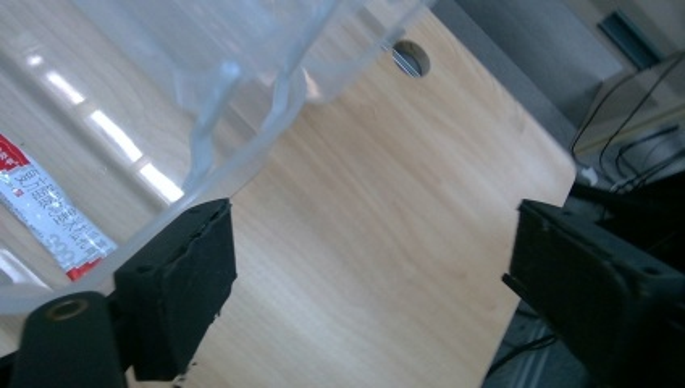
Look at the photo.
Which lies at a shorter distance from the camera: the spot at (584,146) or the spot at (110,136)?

the spot at (110,136)

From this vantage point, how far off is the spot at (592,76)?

1641 mm

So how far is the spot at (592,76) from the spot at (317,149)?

1861 mm

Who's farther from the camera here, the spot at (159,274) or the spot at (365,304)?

the spot at (365,304)

